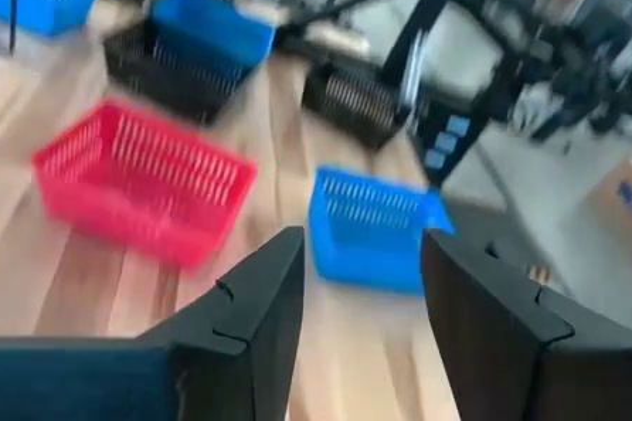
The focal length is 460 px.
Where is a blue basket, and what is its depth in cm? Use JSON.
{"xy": [371, 216], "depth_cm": 53.1}
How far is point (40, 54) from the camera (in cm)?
51.2
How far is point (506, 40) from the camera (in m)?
0.895
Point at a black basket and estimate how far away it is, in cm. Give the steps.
Position in the image: (192, 87)
Edges: (108, 38), (230, 100)
Size in the image = √((230 − 108)² + (100 − 38)²) = 137 px
True size ≈ 14.8 cm
Depth = focal length × true size ÷ size in the image = 460 × 14.8 ÷ 137 = 49.7 cm
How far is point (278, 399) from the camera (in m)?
0.075
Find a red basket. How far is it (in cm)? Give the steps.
Position in the image: (145, 187)
Edges: (112, 239), (165, 121)
Size in the image = √((165 − 112)² + (239 − 121)²) = 129 px
True size ≈ 11.7 cm
Depth = focal length × true size ÷ size in the image = 460 × 11.7 ÷ 129 = 41.7 cm
